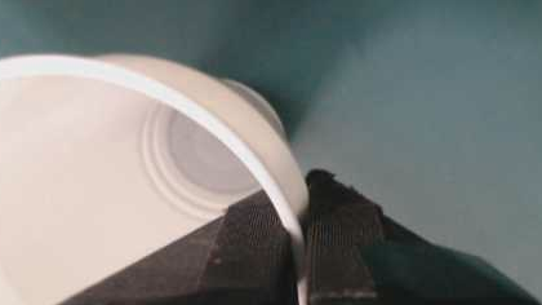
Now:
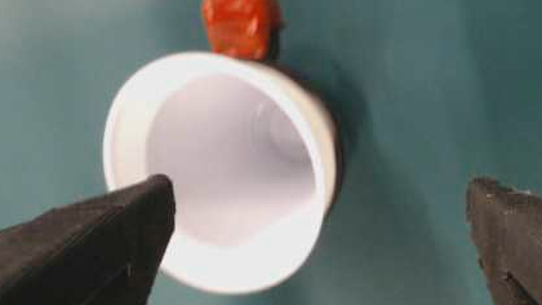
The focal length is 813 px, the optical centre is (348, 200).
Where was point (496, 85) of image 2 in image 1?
out of view
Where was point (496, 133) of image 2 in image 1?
out of view
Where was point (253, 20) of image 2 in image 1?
out of view
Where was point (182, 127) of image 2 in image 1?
out of view
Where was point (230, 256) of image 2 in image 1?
out of view
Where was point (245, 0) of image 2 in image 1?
out of view
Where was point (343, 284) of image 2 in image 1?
out of view
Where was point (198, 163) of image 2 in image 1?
out of view
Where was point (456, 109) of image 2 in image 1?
out of view
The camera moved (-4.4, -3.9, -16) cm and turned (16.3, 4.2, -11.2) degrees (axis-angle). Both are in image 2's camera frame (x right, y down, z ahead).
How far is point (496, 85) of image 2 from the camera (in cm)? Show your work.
Match in image 1: out of view, so can't triangulate
Estimated depth ≈ 33.9 cm
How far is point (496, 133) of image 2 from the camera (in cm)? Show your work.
Match in image 1: out of view, so can't triangulate
Estimated depth ≈ 34.2 cm
